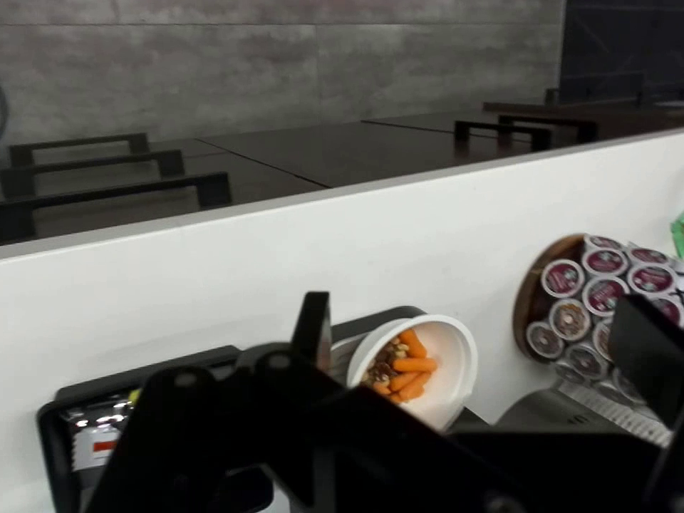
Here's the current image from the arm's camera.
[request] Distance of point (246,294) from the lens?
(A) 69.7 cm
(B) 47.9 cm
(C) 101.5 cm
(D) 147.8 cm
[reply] B
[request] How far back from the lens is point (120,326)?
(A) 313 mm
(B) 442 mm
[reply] B
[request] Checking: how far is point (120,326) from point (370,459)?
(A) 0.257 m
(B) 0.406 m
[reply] B
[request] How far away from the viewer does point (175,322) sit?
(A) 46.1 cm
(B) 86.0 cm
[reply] A
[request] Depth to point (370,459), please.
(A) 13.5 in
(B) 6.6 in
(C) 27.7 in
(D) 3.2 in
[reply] D
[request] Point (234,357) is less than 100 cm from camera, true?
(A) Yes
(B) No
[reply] A
